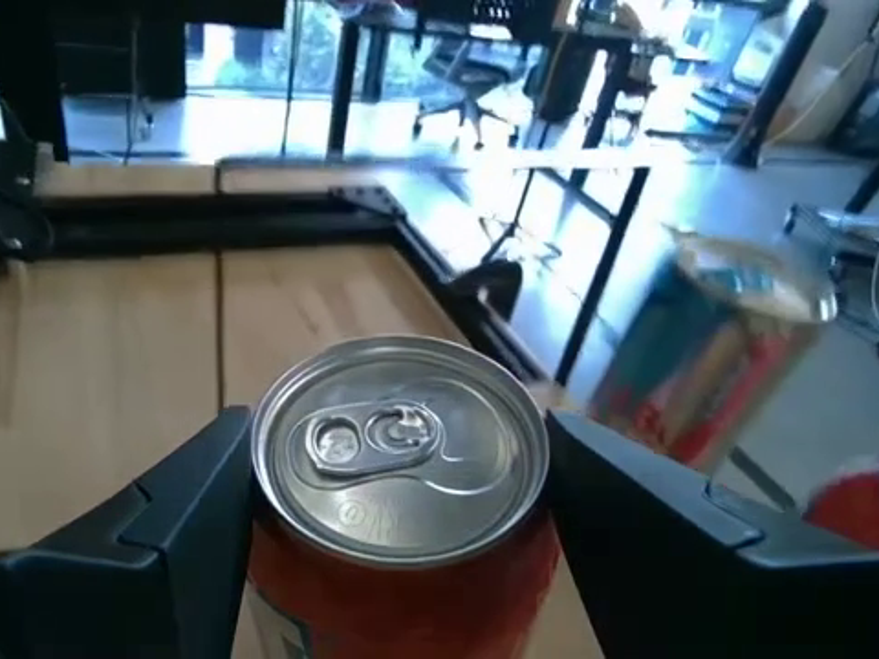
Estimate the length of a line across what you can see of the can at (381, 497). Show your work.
True size: about 4.4 cm
Opposite edges: (262, 497), (541, 497)
Size in pixels = 541 - 262 = 279 px
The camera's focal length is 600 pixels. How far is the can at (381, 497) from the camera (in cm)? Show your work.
Depth = focal length * true size / size in pixels = 600 * 4.4 / 279 = 9.5 cm
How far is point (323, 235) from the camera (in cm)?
53.3
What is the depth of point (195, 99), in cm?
328.3
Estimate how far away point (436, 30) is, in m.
2.093
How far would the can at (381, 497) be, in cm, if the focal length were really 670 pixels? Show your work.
Depth = focal length * true size / size in pixels = 670 * 4.4 / 279 = 10.6 cm
